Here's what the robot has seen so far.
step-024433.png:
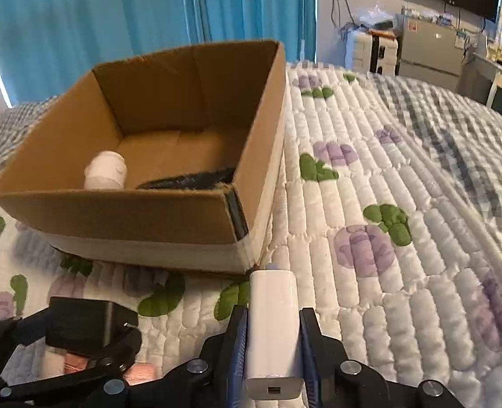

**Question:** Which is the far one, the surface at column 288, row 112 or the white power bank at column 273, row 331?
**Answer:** The surface at column 288, row 112.

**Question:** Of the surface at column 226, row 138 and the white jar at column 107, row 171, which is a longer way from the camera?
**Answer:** The surface at column 226, row 138.

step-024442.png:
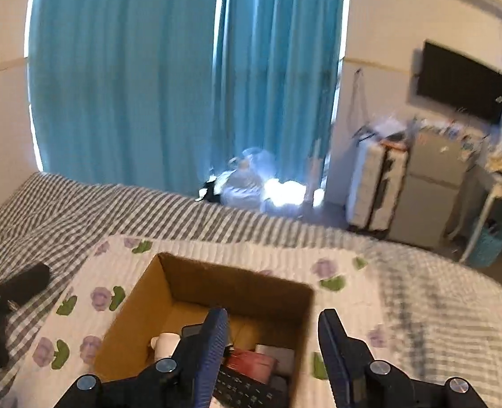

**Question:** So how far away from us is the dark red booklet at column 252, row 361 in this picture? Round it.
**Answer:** 0.31 meters.

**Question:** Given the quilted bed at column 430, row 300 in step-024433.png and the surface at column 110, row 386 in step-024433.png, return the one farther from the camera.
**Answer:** The quilted bed at column 430, row 300 in step-024433.png.

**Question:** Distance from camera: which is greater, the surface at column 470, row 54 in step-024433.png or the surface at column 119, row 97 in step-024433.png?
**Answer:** The surface at column 470, row 54 in step-024433.png.

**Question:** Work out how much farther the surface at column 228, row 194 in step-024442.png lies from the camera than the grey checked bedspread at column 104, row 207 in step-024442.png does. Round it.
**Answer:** 1.04 meters.

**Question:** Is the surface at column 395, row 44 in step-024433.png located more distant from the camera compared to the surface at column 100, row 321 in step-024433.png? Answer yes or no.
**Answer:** Yes.

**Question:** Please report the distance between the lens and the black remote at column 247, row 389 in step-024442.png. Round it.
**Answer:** 0.25 meters.

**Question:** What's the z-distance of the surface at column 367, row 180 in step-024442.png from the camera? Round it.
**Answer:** 1.61 meters.

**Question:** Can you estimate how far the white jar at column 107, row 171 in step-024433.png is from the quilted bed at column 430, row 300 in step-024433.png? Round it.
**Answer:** 0.28 meters.

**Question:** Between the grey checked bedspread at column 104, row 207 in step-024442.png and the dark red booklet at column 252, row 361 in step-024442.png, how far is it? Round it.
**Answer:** 0.52 meters.

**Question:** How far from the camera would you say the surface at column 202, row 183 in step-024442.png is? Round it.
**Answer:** 2.21 meters.

